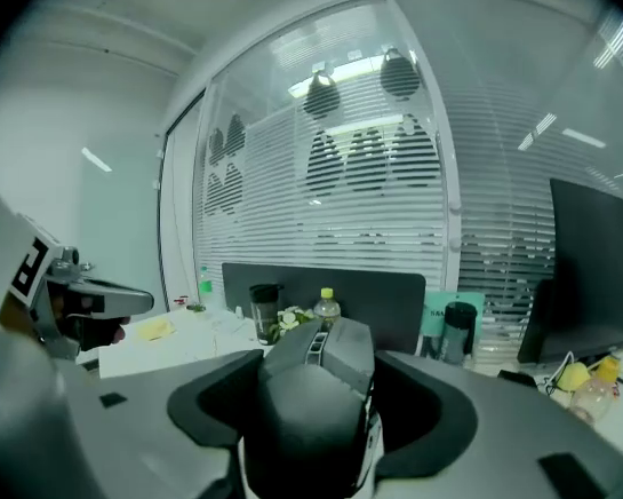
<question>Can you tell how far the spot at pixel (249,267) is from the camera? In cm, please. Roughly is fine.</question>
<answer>Roughly 65 cm.</answer>
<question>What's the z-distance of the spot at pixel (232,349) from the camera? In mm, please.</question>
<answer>About 467 mm from the camera.</answer>
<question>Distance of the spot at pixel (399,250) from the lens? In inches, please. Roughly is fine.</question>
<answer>Around 17 in.</answer>
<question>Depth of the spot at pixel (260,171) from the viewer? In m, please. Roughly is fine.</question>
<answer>Depth: 0.70 m.</answer>
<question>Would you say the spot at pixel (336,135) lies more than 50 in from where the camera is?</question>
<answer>no</answer>
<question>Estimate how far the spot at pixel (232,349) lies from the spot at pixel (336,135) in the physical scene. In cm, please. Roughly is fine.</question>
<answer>Roughly 77 cm.</answer>
